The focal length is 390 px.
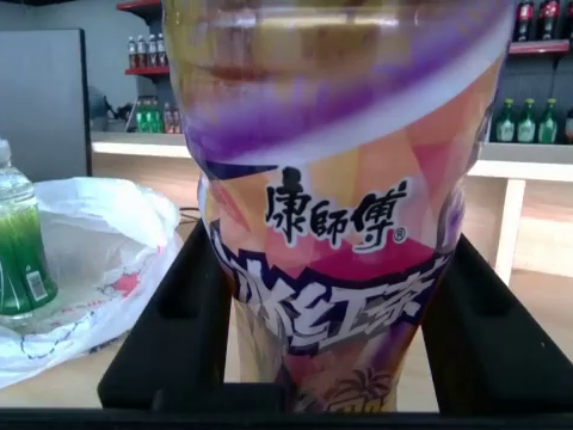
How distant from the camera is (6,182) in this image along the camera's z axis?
0.420m

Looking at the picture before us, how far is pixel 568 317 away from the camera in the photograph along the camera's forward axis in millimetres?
440

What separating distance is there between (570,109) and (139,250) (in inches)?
77.95

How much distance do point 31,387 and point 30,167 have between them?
1.712ft

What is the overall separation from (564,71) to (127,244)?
2014mm

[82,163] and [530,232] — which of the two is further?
[82,163]

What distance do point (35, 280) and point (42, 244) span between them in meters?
0.045

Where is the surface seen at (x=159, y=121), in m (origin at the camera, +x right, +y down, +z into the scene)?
(-0.661, -0.488, 2.041)

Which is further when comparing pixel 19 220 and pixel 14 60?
pixel 14 60

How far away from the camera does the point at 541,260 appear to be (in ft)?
1.752

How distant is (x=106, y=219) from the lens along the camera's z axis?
1.823 feet

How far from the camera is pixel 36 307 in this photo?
0.462 m

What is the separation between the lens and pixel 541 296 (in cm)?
48.2

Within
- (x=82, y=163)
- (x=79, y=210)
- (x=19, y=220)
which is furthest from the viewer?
(x=82, y=163)

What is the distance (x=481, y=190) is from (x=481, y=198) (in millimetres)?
12

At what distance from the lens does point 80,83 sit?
0.705 m

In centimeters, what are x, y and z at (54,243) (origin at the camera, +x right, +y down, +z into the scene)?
(-32.3, 3.9, 54.6)

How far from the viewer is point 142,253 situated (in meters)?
0.577

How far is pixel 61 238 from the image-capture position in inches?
21.76

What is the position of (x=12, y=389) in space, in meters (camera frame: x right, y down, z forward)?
(-0.248, 0.159, 0.356)

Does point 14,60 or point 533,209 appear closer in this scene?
point 533,209

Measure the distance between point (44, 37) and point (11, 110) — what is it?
0.152 meters

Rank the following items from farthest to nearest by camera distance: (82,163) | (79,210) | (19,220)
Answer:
(82,163) > (79,210) > (19,220)
